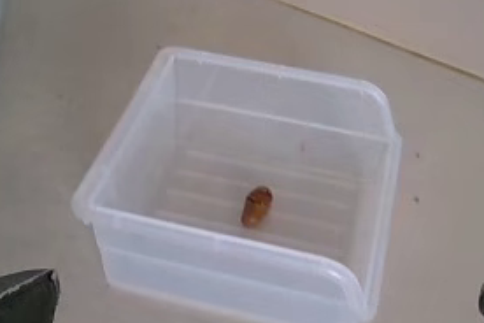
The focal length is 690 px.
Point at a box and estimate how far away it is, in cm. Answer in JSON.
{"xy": [213, 129], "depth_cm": 32.1}
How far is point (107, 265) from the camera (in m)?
0.260
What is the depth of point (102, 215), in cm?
23.5
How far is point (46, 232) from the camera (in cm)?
28.1
